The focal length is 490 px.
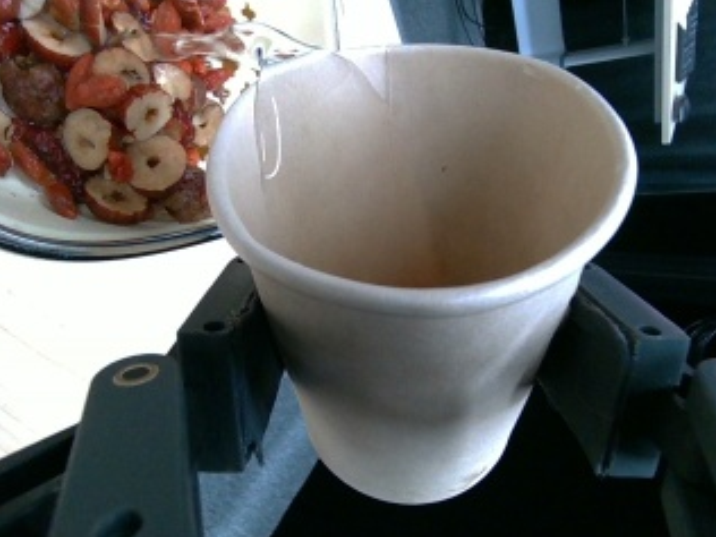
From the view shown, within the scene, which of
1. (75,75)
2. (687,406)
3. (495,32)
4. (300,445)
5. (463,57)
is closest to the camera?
(687,406)

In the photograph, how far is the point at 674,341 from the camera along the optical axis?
6.8cm

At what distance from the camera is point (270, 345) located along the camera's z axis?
3.45 inches

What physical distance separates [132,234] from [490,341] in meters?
0.10

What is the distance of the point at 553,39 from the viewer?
63.69 inches

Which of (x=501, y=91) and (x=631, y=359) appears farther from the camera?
(x=501, y=91)

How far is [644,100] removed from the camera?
1728mm

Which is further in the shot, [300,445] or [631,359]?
[300,445]

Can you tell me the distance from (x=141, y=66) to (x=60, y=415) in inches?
7.50

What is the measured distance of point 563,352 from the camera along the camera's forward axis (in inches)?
3.39

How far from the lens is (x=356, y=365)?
6.9cm

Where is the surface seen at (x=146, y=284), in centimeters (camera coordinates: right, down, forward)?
(-11.4, 0.9, 26.7)

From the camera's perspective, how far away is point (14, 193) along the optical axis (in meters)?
0.12

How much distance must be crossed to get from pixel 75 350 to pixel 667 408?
251 millimetres

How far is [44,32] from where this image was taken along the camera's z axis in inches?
4.71

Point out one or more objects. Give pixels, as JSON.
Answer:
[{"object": "paper cup", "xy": [422, 270]}]

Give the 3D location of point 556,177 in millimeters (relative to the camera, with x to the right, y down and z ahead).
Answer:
(36, -16, 88)
